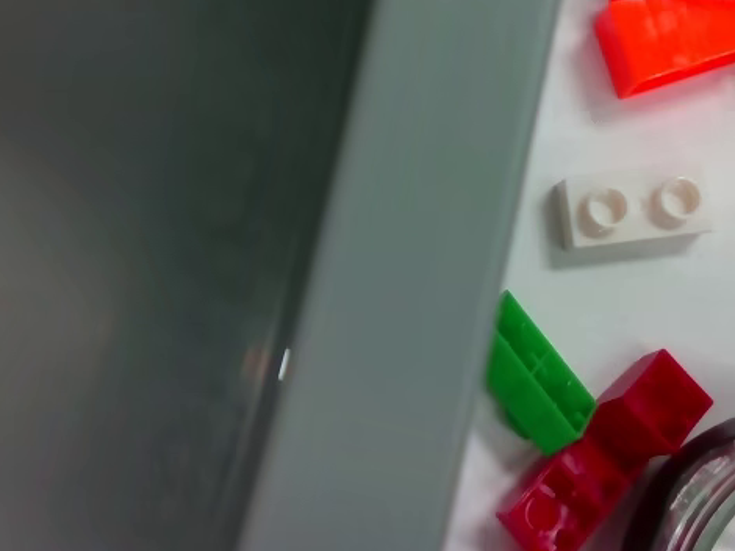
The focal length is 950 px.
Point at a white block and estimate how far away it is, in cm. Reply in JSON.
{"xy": [657, 202], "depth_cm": 20.6}
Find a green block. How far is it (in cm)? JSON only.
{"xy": [546, 401], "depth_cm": 19.7}
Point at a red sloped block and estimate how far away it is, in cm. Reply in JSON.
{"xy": [646, 414], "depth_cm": 20.2}
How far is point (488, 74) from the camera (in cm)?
5.6
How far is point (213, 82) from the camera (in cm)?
21.0
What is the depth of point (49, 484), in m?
0.20
